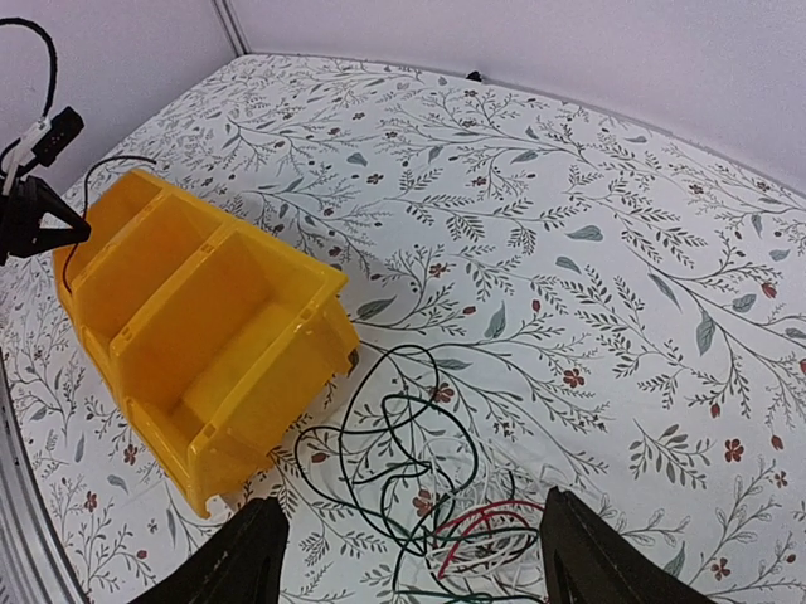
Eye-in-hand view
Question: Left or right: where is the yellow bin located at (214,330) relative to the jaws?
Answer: left

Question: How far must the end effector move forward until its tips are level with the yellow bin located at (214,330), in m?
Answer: about 0.22 m

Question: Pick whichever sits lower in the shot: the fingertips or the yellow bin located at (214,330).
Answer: the fingertips

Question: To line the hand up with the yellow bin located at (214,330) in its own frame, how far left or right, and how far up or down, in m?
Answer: 0.15 m left, then 0.07 m down

